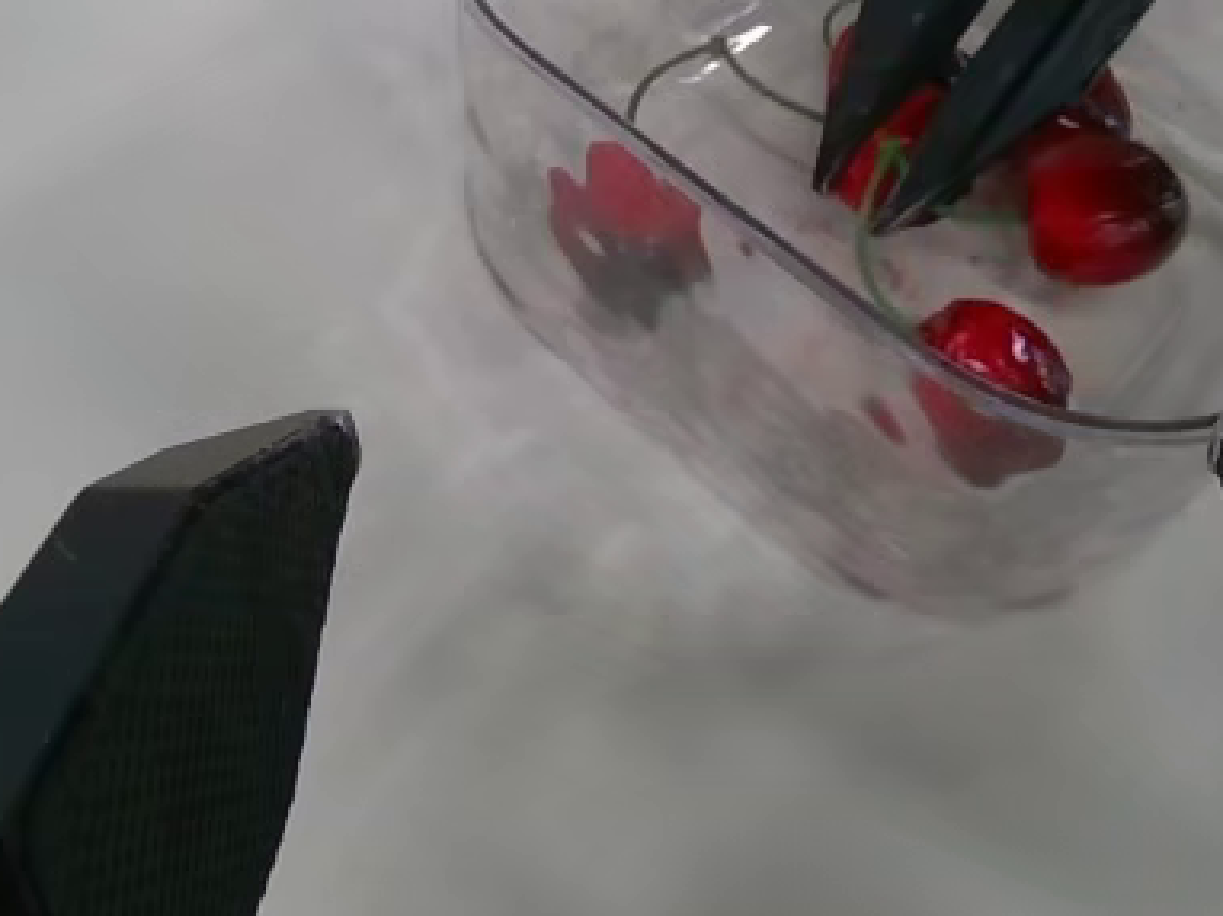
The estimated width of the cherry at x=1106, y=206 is 3.1 cm.
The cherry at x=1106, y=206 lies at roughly 24.4 cm from the camera.
